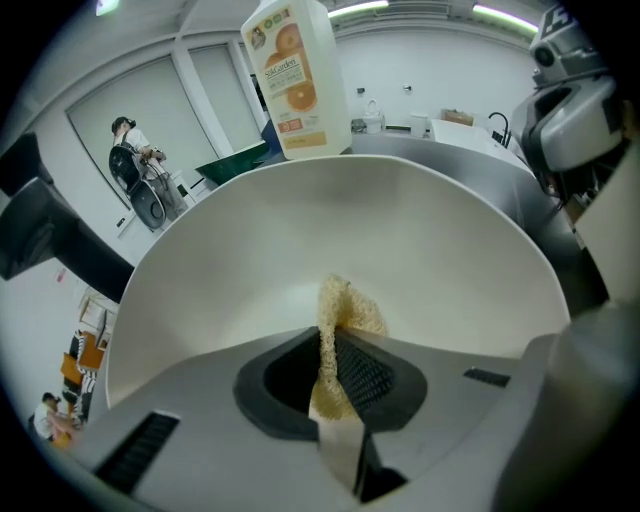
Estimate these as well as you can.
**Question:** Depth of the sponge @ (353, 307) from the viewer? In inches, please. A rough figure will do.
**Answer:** 5 inches, roughly.

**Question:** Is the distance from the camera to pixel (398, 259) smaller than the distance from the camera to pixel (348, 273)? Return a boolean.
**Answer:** True

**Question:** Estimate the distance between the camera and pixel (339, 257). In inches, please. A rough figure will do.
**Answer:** Roughly 6 inches.

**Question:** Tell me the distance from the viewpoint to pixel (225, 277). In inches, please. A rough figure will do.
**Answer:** Its depth is about 5 inches.

